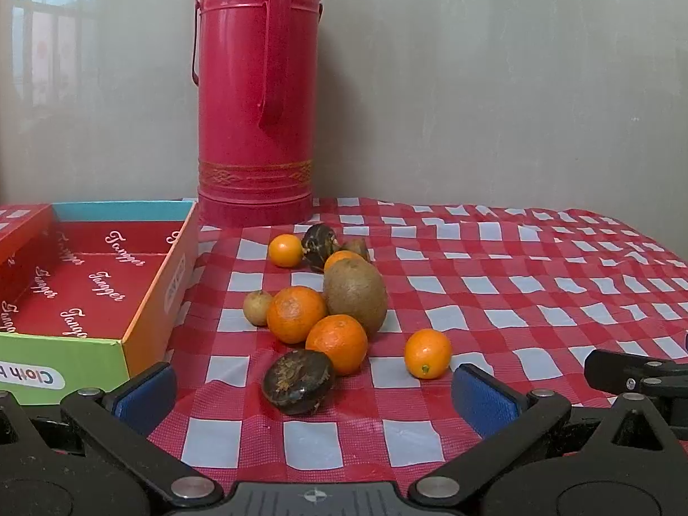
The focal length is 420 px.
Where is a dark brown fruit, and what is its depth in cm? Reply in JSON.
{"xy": [298, 381], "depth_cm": 22.3}
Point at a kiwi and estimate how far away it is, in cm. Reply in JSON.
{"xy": [354, 290], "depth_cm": 27.8}
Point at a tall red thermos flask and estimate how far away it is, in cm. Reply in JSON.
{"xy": [261, 9], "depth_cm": 38.2}
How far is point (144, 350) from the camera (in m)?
0.220
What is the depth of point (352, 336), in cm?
25.5
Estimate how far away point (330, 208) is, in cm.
57.6
